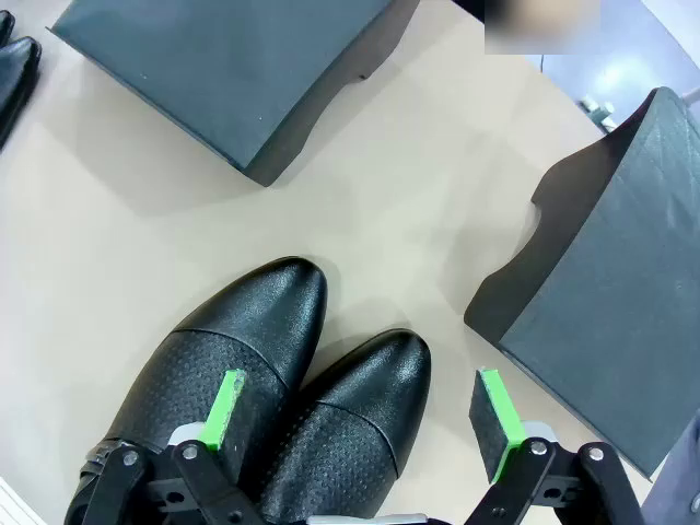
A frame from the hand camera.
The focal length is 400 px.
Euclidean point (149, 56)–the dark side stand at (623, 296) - 13.6 inches
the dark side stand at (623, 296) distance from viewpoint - 8.8 inches
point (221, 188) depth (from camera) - 10.4 inches
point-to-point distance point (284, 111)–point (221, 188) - 3.3 inches
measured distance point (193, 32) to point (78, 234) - 6.4 inches
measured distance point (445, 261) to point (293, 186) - 4.8 inches
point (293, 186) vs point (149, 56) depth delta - 2.8 inches
